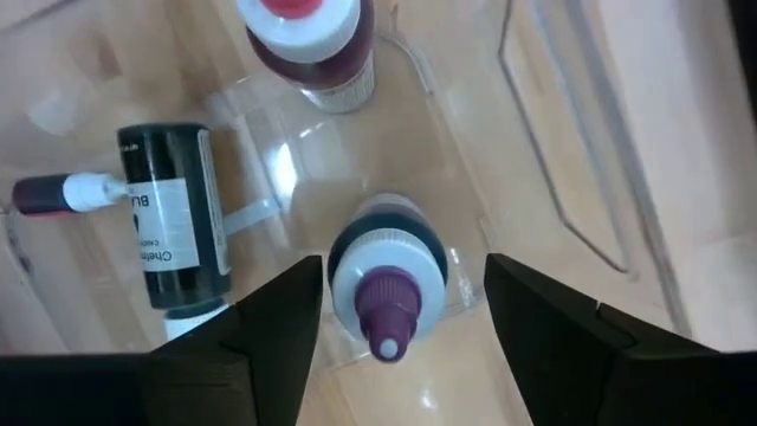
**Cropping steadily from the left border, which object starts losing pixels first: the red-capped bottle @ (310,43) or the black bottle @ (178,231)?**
the black bottle

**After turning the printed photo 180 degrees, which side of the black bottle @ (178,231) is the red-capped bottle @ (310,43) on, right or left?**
left

